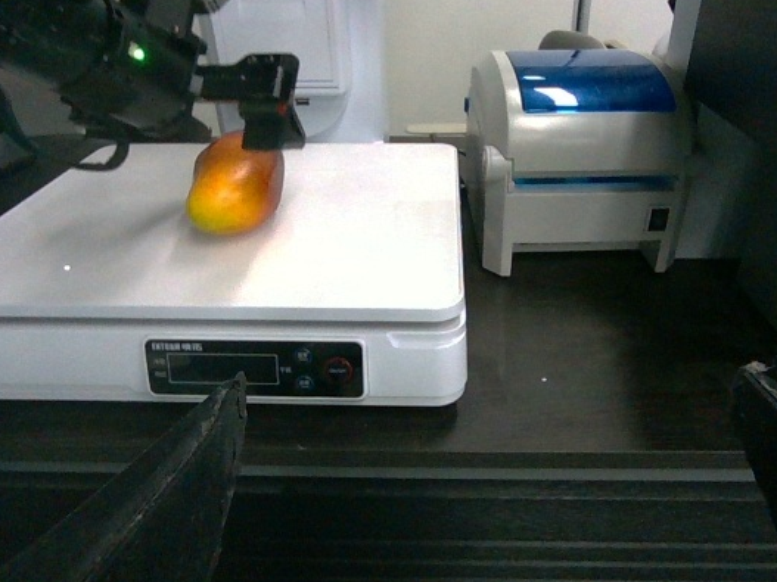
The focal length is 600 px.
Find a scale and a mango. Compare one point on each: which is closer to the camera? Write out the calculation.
Scale: at (89, 296), depth ≈ 35.9 cm
Mango: at (233, 196), depth ≈ 39.7 cm
Comparison: 35.9 < 39.7
Closer to the camera: scale
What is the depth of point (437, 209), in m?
0.462
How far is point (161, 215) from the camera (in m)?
0.455
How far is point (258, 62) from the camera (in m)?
0.340
